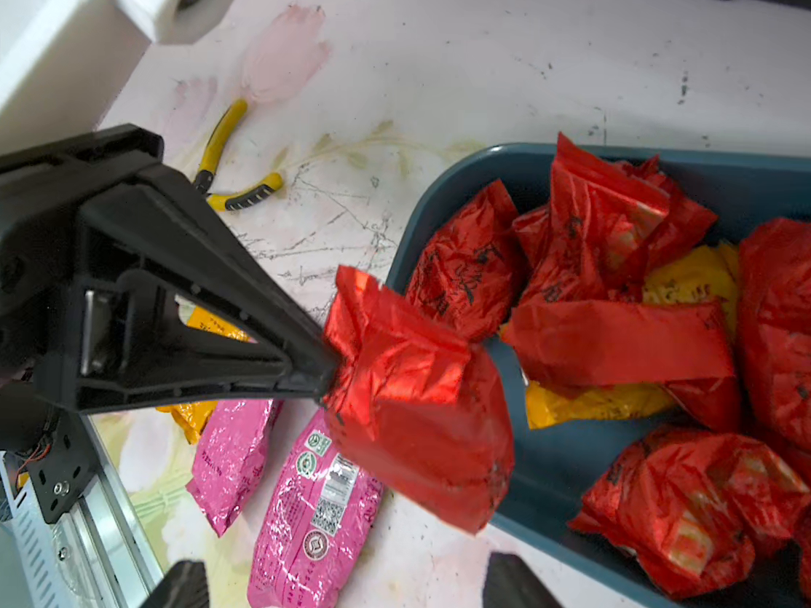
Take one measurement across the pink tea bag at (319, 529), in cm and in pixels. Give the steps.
Real span ≈ 6.1 cm
Edge pixels: (268, 507), (361, 548)
Apparent span = √((361 - 268)² + (548 - 507)²) = 102 px
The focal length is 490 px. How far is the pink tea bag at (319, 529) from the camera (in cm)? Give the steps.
Distance = focal length · real span / apparent span = 490 · 6.1 / 102 = 29.3 cm
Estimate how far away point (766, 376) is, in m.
0.184
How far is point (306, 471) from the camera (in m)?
0.299
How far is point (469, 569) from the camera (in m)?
0.265
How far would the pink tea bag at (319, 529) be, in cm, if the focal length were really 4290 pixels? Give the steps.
Distance = focal length · real span / apparent span = 4290 · 6.1 / 102 = 256.6 cm
